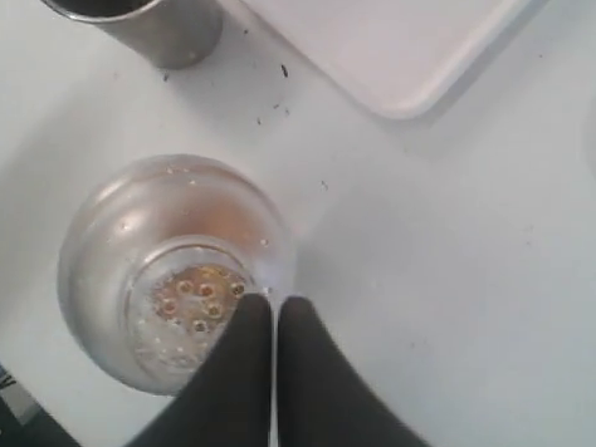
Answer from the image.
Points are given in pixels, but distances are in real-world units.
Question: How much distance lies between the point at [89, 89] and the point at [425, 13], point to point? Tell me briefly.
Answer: About 8.8in apart.

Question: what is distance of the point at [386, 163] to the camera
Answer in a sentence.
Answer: The depth is 15.2in.

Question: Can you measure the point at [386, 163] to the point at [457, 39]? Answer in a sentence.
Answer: It comes to 3.4in.

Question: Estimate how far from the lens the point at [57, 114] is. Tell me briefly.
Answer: Approximately 16.0in.

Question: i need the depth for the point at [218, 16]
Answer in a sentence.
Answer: That's 14.9in.

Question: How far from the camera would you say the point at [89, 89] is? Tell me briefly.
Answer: 16.0in.

